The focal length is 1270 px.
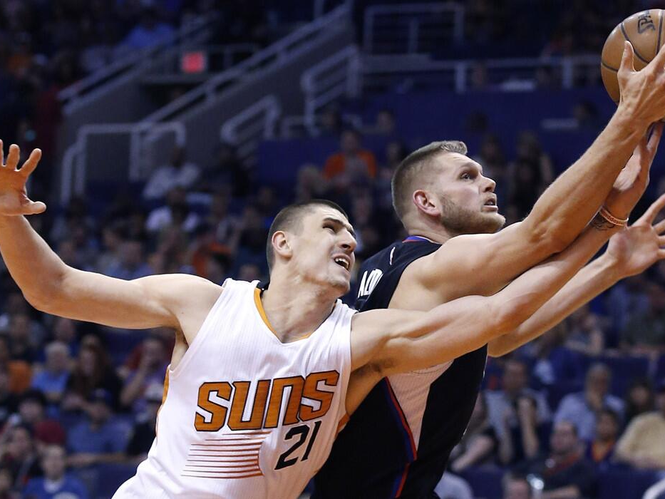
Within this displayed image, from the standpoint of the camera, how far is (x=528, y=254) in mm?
4680

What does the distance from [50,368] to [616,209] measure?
9.36 metres

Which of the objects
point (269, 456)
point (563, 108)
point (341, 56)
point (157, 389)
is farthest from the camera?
point (341, 56)

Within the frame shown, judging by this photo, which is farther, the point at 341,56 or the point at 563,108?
the point at 341,56

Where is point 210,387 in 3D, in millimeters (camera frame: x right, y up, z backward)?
(-452, -512, -4727)

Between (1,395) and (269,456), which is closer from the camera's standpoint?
(269,456)

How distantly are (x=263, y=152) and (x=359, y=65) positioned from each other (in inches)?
114

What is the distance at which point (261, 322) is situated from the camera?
4816mm

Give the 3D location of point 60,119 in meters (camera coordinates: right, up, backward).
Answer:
(-3.79, 1.81, -17.80)

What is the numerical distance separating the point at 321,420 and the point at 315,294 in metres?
0.49

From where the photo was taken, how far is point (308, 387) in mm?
4753

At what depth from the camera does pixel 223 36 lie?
20.4m

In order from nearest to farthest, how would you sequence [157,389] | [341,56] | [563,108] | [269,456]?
[269,456] → [157,389] → [563,108] → [341,56]

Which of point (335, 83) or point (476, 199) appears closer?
point (476, 199)

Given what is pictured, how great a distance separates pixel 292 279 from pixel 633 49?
1585mm

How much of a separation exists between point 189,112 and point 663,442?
1022cm

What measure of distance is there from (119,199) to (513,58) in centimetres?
589

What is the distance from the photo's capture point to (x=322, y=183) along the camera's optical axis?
14.5 m

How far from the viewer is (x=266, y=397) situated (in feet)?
15.5

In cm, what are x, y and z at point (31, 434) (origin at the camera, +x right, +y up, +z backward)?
(-277, -170, -1175)

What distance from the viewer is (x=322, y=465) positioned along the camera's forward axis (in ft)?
16.5

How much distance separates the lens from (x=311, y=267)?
4964 mm

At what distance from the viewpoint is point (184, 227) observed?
49.8ft
